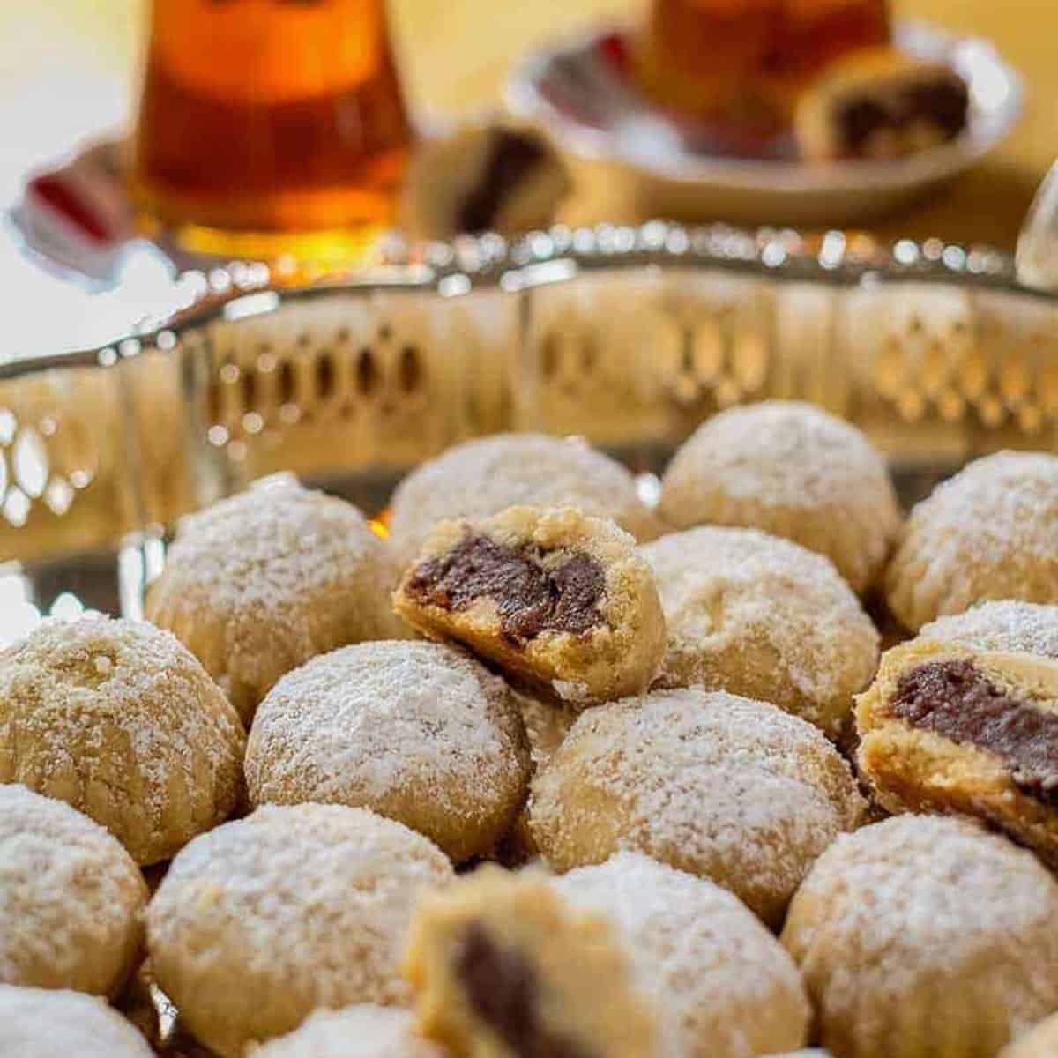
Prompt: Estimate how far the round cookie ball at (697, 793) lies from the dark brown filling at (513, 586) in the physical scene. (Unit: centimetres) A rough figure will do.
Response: That's roughly 4 centimeters.

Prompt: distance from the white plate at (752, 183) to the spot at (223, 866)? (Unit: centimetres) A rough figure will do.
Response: Straight line: 26 centimeters.

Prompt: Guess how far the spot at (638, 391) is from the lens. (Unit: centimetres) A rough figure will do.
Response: 48 centimeters or so.

